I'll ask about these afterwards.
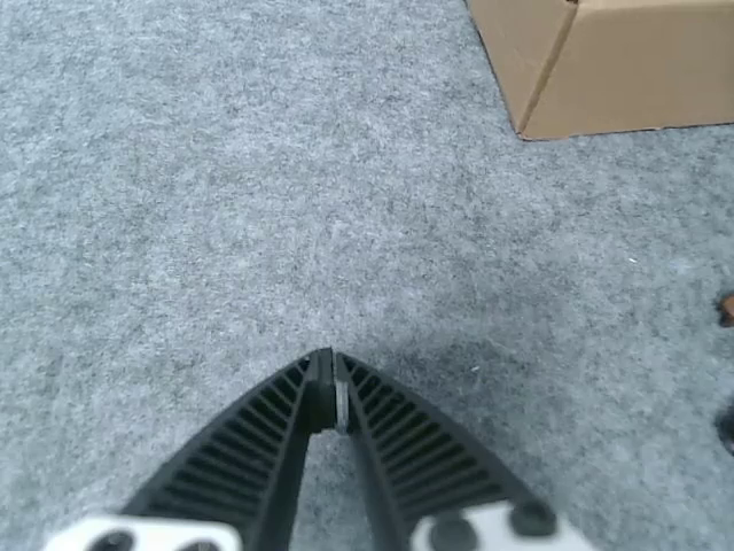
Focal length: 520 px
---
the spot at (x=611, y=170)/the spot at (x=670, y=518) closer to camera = The spot at (x=670, y=518)
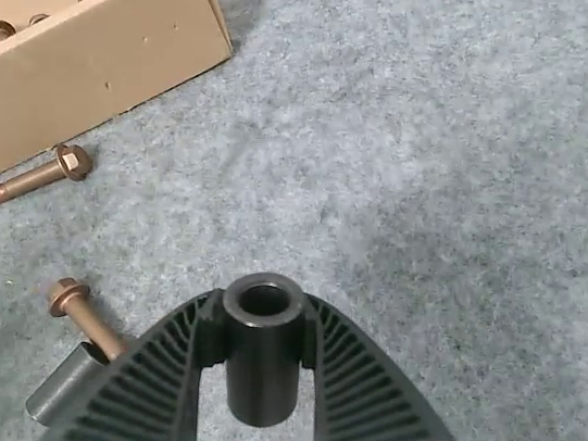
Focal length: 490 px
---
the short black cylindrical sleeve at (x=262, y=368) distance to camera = 11.2 cm
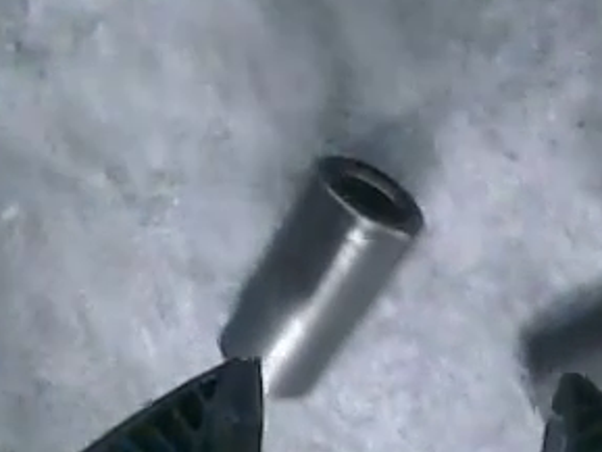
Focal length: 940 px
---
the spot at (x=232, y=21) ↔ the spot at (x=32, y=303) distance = 5.7 cm
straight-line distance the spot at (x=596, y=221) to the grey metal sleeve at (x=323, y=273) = 4.7 cm
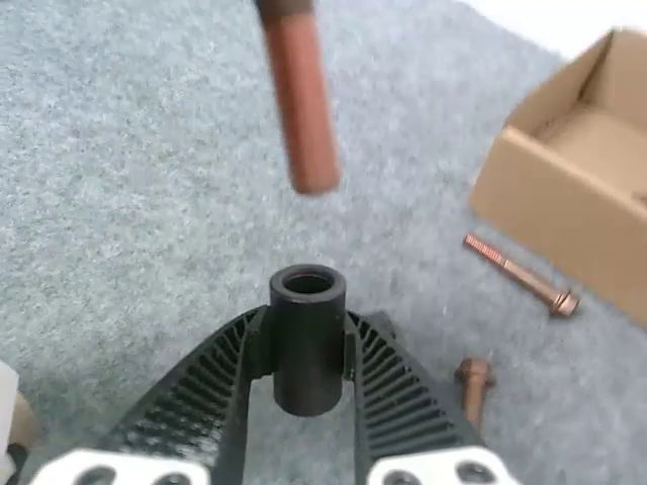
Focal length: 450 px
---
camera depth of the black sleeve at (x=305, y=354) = 11.7 cm
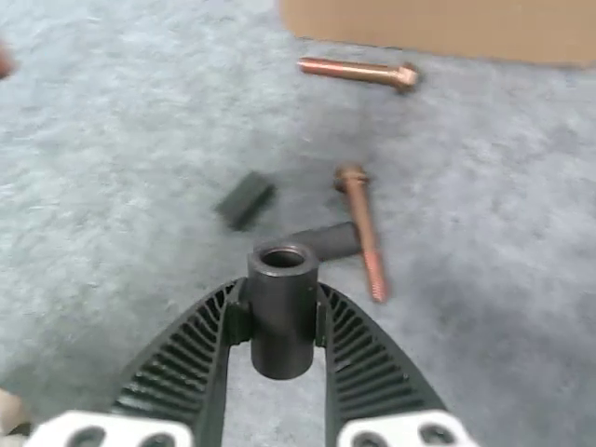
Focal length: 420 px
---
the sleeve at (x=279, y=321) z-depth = 11.6 cm
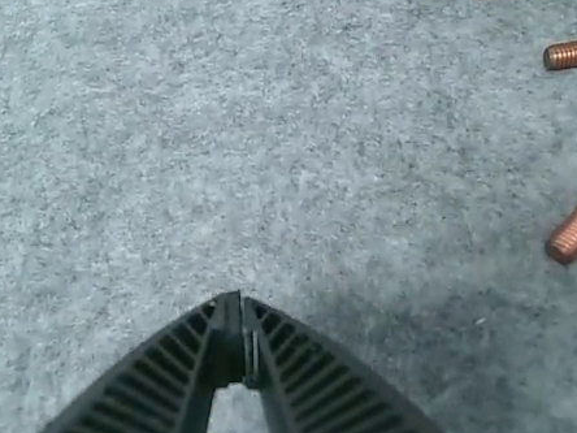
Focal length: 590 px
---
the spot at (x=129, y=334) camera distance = 18.8 cm
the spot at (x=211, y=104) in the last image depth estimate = 23.0 cm
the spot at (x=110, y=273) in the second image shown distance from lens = 24.4 cm
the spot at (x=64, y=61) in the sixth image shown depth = 24.8 cm
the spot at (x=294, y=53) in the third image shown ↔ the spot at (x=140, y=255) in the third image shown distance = 4.1 cm
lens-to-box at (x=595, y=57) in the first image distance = 20.6 cm
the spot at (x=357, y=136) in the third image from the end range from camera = 35.2 cm
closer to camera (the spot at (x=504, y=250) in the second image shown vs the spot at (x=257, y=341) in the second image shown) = The spot at (x=257, y=341) in the second image shown
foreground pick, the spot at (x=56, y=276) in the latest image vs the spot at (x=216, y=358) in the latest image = The spot at (x=216, y=358) in the latest image
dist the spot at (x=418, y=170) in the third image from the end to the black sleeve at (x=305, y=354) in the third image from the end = 24.3 cm
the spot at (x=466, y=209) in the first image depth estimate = 21.3 cm
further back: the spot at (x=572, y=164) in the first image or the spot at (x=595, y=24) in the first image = The spot at (x=572, y=164) in the first image
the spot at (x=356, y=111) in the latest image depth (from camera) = 22.2 cm
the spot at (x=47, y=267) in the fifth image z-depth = 25.3 cm
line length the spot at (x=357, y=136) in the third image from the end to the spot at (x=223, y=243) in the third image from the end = 13.7 cm
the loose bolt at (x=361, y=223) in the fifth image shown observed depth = 22.3 cm
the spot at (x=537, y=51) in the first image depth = 20.4 cm
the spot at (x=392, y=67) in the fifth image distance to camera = 25.5 cm
